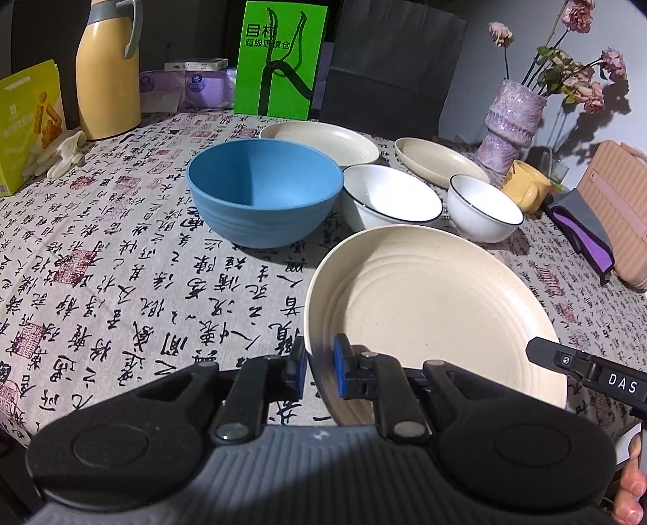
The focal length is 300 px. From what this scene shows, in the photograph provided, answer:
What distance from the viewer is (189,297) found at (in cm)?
24.3

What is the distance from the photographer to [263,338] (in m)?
0.229

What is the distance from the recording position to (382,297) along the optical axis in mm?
212

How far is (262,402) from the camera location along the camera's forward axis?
70mm

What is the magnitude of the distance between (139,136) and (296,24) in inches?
15.65

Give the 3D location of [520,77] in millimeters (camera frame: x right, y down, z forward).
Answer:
(916, -885, 954)

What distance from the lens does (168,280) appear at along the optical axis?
0.824ft

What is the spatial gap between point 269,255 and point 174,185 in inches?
7.38

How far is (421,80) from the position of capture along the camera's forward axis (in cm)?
53.0

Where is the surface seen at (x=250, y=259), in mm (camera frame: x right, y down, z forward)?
(-70, -10, 289)

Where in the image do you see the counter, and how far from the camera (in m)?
[121,283], 0.235 m

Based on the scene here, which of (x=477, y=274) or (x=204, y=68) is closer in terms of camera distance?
(x=477, y=274)

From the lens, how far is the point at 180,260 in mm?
272

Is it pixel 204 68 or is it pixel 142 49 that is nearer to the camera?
pixel 204 68

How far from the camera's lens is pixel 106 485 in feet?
0.108

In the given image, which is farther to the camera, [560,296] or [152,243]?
[560,296]

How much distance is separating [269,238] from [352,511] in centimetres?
23.6

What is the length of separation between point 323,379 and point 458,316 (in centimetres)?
13.5
